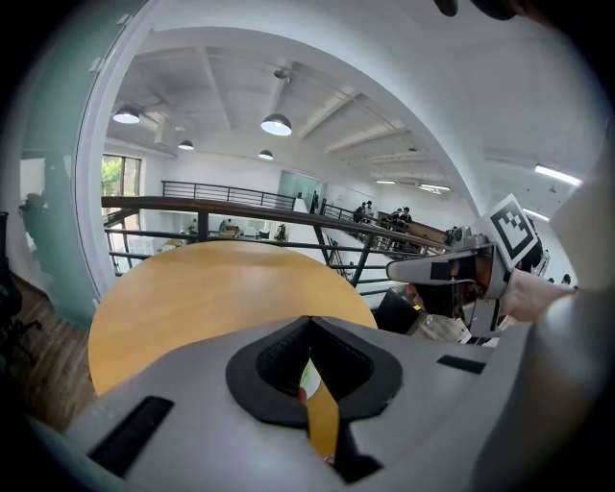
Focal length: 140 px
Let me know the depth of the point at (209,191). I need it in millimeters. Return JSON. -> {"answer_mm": 5616}
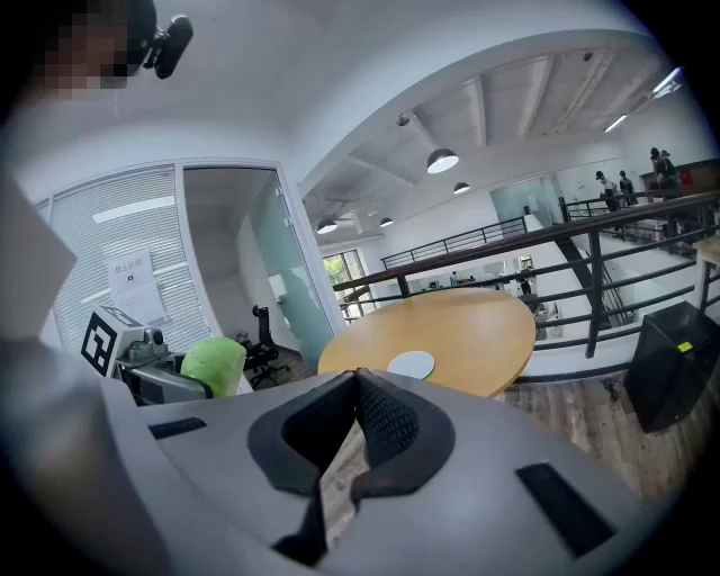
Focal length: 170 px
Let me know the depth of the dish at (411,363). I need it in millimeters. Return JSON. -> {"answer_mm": 515}
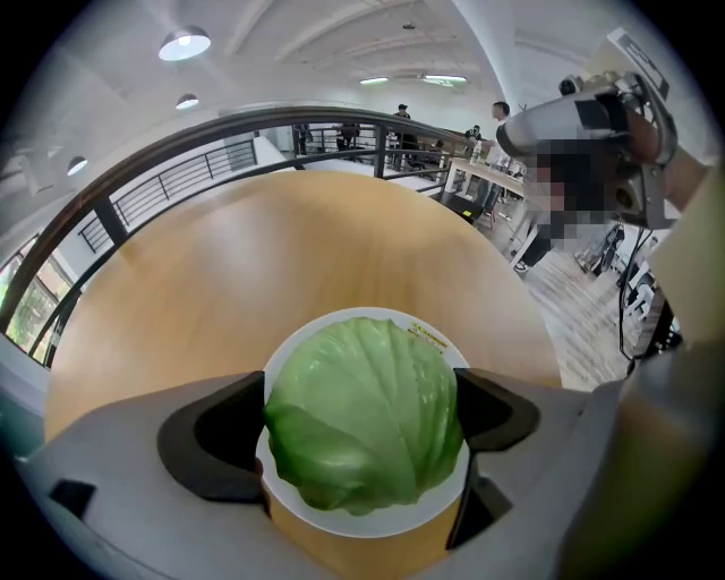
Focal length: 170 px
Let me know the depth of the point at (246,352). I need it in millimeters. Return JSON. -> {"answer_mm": 115}
